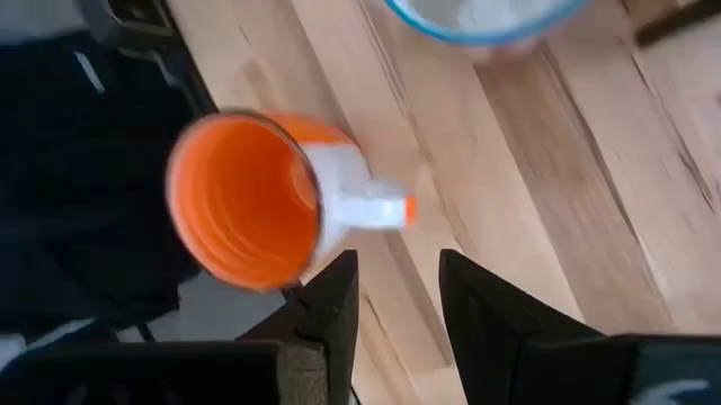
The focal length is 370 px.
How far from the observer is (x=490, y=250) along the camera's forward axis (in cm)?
24.3

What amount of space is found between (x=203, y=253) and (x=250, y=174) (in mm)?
55

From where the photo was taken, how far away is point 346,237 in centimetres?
27.7

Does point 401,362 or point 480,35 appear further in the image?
point 401,362

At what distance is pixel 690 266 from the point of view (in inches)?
8.15

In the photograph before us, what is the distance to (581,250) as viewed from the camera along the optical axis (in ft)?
0.737

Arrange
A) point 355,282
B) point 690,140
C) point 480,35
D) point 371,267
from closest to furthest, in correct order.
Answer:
1. point 355,282
2. point 480,35
3. point 690,140
4. point 371,267

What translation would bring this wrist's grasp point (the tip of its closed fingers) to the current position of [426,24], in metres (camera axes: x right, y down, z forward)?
(0.011, -0.081, 0.018)

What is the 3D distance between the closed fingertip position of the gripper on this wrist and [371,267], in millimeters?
169

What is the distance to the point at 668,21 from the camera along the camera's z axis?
187 millimetres

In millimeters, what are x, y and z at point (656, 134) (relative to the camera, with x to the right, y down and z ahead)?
(161, -38, 200)

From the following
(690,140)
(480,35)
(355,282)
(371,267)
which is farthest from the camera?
(371,267)

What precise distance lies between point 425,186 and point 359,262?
0.077 m

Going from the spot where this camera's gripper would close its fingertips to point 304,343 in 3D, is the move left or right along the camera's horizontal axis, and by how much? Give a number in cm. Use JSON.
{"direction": "left", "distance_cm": 1.9}

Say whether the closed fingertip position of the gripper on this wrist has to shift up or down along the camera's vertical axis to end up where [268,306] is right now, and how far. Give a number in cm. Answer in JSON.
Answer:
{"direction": "down", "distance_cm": 7.7}

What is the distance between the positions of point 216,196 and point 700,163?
26.5cm

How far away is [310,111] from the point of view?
0.265 meters

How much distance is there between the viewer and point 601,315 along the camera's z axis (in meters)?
0.228

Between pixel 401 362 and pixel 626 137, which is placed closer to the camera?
pixel 626 137

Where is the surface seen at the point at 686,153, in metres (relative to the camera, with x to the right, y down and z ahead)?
(0.175, -0.027, 0.197)

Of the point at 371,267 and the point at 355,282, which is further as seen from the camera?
the point at 371,267

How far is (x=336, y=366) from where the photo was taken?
0.216 feet

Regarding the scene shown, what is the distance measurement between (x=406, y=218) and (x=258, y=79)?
172 mm

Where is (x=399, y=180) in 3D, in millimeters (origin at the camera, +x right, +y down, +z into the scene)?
(24, -16, 254)

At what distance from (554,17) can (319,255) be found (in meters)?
0.128

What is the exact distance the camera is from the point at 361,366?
11.67 inches

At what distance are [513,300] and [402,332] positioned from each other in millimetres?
219
